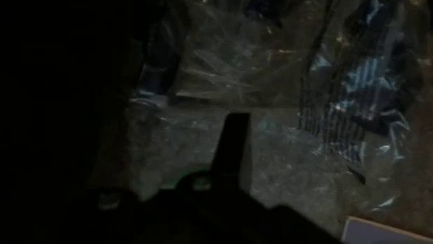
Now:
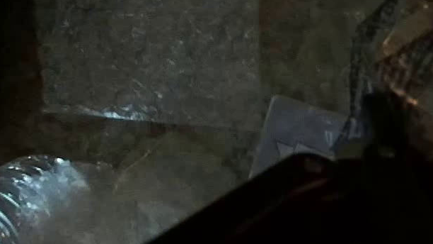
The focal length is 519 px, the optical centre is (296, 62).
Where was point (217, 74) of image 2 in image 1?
[296, 198]
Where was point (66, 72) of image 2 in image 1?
hidden
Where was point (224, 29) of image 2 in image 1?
[303, 159]
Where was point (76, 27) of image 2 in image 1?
[165, 159]
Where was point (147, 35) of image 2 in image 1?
hidden
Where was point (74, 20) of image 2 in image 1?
[163, 154]
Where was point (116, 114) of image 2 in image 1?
hidden
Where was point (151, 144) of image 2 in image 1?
out of view
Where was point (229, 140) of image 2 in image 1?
out of view
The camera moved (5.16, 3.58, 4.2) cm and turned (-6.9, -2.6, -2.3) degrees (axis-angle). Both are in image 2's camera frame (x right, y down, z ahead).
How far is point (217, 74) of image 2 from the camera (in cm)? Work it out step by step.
In image 1: (296, 198)
Lens distortion: small
With the camera's turn undone = (296, 198) rotated by (6.9, 2.6, 2.3) degrees = (315, 133)
Shift in x = 315 - 217 = 98 px
Pixels from centre = 315 - 296 = 19 px
Depth = (focal length * move right - pixels from centre * move ahead) / shift = (519 * 5.16 - 19 * 4.2) / 98 = (2678.04 - 79.8) / 98 = 2598.24 / 98 = 26.5 cm
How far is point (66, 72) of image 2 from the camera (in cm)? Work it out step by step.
In image 1: hidden, so can't triangulate
Estimated depth: about 28.6 cm
